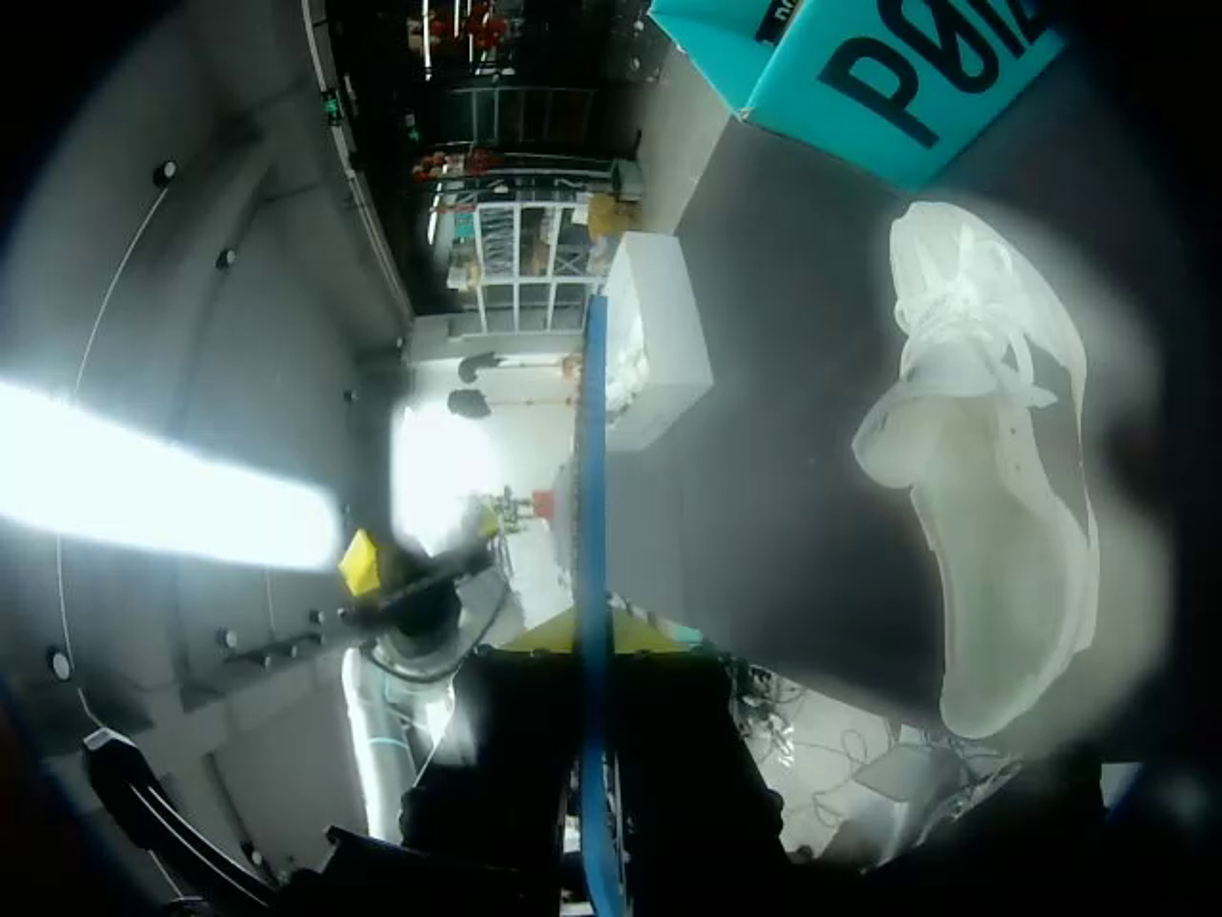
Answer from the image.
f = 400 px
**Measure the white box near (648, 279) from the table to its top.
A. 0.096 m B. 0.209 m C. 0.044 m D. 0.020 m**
A

